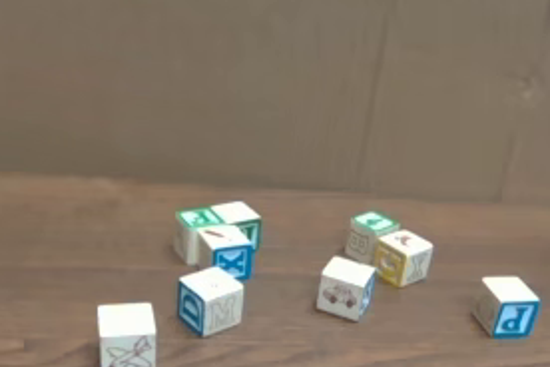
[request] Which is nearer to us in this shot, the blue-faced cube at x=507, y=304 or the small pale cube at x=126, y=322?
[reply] the small pale cube
